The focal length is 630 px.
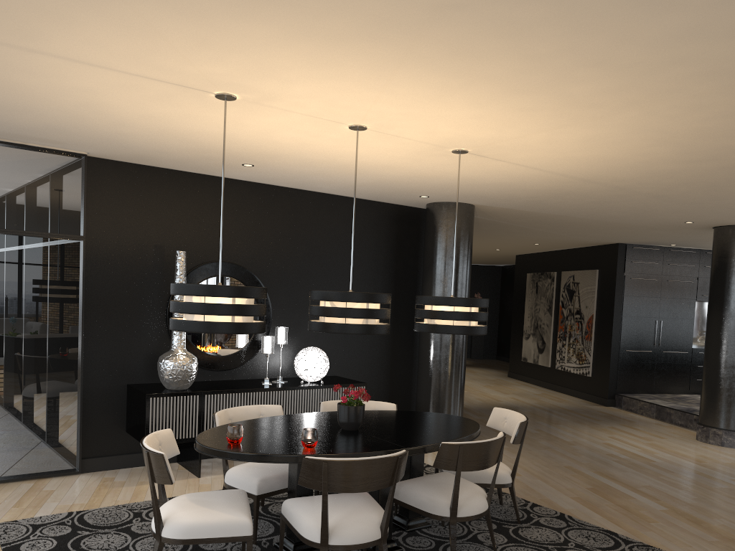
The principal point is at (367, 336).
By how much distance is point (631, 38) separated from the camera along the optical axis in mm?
2546

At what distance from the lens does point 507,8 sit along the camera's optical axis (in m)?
2.34

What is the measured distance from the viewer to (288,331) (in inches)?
261

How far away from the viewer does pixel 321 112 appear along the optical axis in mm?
3777

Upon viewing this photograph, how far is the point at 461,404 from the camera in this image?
7.22 metres

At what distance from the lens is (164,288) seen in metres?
5.84

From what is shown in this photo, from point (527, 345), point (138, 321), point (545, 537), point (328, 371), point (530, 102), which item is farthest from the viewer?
point (527, 345)

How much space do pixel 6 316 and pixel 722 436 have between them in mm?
7936

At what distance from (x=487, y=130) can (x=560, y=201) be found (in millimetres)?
2903

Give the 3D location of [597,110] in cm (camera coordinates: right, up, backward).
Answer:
(127, 125, -349)

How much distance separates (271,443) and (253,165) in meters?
2.76

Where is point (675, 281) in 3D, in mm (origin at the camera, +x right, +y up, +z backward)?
(5227, 926, -10744)

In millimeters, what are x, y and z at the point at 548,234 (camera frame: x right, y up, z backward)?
(2791, 1566, -9796)

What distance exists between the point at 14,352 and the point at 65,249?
94 centimetres

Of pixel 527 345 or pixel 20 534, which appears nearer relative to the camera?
pixel 20 534

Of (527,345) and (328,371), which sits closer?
(328,371)

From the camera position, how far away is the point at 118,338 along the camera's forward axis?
5634mm

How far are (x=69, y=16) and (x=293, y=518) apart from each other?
267 centimetres

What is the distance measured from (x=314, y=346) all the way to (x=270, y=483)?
9.15 feet

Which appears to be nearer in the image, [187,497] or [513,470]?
[187,497]

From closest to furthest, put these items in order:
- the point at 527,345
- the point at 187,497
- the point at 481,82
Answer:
the point at 481,82 < the point at 187,497 < the point at 527,345

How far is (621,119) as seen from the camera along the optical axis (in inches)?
143

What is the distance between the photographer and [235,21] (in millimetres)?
2558
